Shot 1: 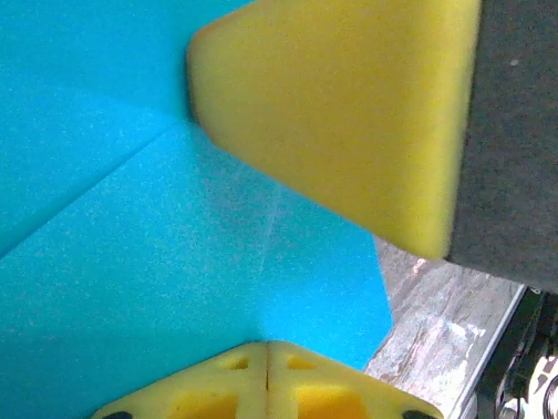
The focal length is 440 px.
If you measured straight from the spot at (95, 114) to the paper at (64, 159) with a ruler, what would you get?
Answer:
Approximately 0.008 metres.
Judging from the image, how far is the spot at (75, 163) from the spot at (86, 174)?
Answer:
Looks like 0.002 metres.
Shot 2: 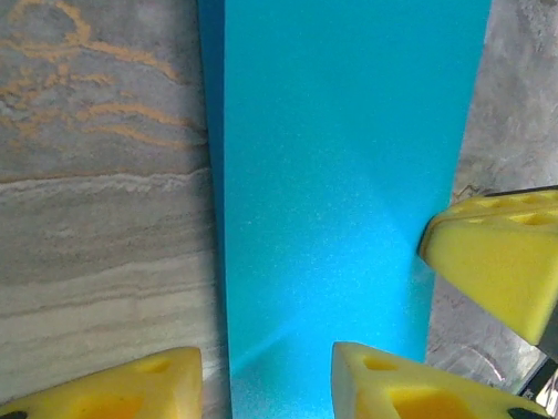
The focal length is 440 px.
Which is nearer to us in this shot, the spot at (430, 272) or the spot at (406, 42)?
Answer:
Going with the spot at (406, 42).
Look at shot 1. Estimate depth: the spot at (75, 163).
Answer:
Roughly 0.062 metres.
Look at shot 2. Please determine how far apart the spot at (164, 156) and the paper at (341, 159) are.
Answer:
Approximately 0.047 metres.
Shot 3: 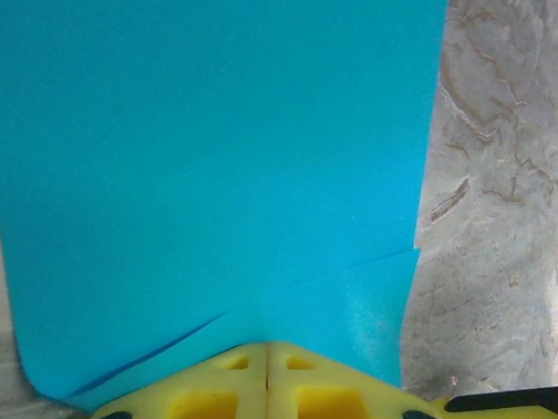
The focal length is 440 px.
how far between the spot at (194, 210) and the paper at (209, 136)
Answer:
Looks like 0.013 metres.
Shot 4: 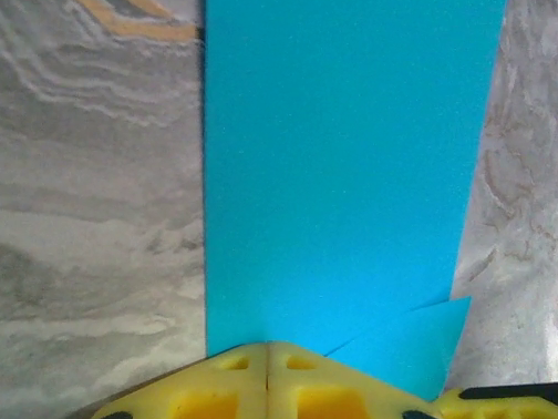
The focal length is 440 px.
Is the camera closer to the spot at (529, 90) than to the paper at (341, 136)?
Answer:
No
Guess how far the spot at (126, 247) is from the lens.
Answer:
0.066 metres from the camera.
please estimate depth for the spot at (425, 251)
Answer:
0.137 metres or so.
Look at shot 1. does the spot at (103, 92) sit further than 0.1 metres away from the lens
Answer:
No
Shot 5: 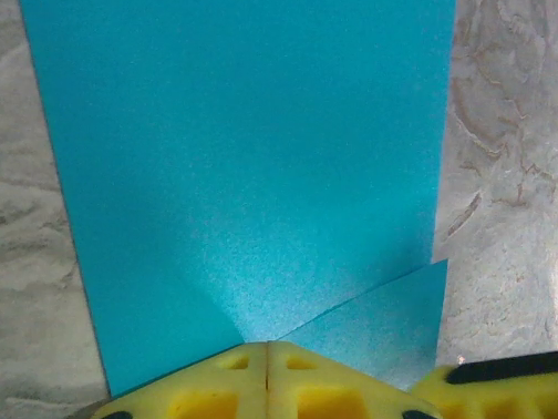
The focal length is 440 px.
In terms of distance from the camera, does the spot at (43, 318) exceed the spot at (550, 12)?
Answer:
No
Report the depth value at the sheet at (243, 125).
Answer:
It's roughly 0.076 metres from the lens.
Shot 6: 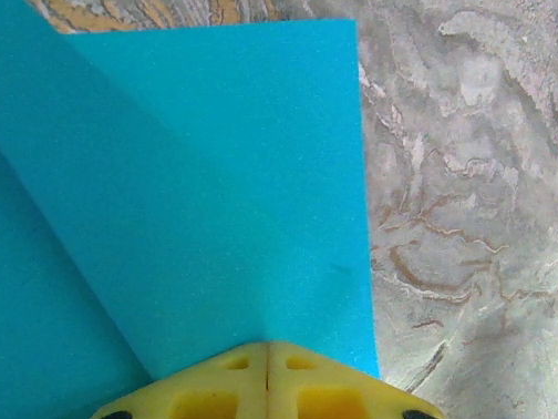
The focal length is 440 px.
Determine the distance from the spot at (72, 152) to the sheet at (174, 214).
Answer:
Roughly 0.019 metres in a straight line.
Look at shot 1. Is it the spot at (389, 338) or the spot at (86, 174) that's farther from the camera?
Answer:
Probably the spot at (389, 338).
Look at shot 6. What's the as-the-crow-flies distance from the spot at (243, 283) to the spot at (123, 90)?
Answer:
Around 0.041 metres, point to point.
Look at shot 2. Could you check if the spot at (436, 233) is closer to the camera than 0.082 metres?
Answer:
No
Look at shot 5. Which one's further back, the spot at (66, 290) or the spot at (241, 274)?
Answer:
The spot at (241, 274), I'd say.
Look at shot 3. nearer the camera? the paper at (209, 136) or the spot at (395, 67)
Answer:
It's the paper at (209, 136).
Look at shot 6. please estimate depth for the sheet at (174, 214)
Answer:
It's roughly 0.072 metres from the lens.
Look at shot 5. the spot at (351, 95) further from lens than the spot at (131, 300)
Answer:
Yes
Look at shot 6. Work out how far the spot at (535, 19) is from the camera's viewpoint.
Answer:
I'd estimate 0.151 metres.
